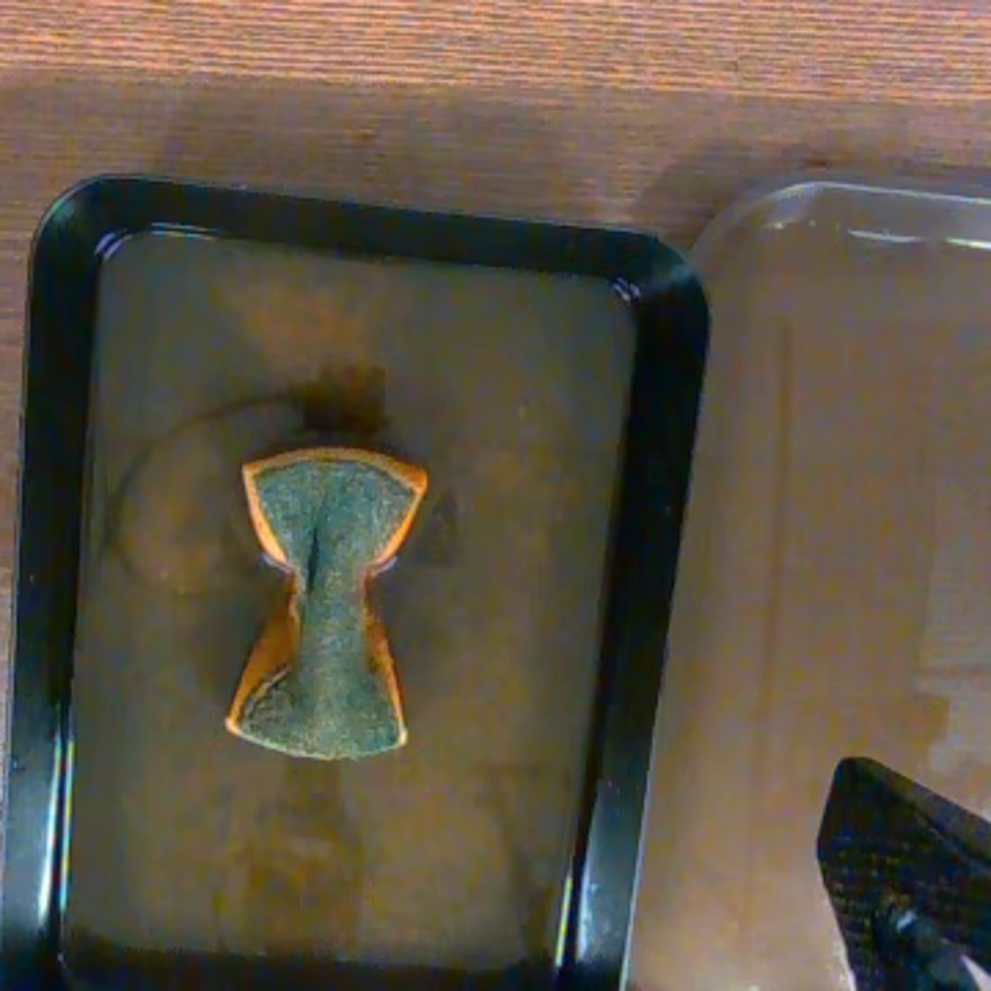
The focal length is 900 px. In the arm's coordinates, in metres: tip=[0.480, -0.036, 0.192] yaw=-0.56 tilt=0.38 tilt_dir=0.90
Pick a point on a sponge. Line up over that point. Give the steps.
Sponge: pixel (334, 496)
Where the gripper would land: (358, 568)
Offset right in the image ≈ -0.007 m
Offset up in the image ≈ 0.021 m
Image right, in the arm's axes = (cos(yaw), sin(yaw)) = (cos(-0.56), sin(-0.56)) = (0.847, -0.531)
Image up, in the arm's axes = (-sin(yaw), cos(yaw)) = (0.531, 0.847)
Move = offset right × image right + offset up × image up = -0.007 × (0.847, -0.531) + 0.021 × (0.531, 0.847) = (0.005, 0.022) m
Target = tip + move = (0.480, -0.036) + (0.005, 0.022) = (0.485, -0.014) m
Length of the move = √(0.005² + 0.022²) = 0.023 m
Lined up to begin with (within 0.02 m)? 0.023 ≥ 0.02, so no
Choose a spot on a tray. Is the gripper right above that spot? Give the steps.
Tray: pixel (524, 315)
Where the gripper would land: (358, 568)
Offset right in the image ≈ 0.053 m
Offset up in the image ≈ 0.078 m
Image right, in the arm's axes = (cos(yaw), sin(yaw)) = (cos(-0.56), sin(-0.56)) = (0.847, -0.531)
Image up, in the arm's axes = (-sin(yaw), cos(yaw)) = (0.531, 0.847)
Move = offset right × image right + offset up × image up = 0.053 × (0.847, -0.531) + 0.078 × (0.531, 0.847) = (0.086, 0.038) m
Target = tip + move = (0.480, -0.036) + (0.086, 0.038) = (0.566, 0.002) m
Length of the move = √(0.086² + 0.038²) = 0.094 m
Lined up (within 0.02 m)? 0.094 ≥ 0.02, so no
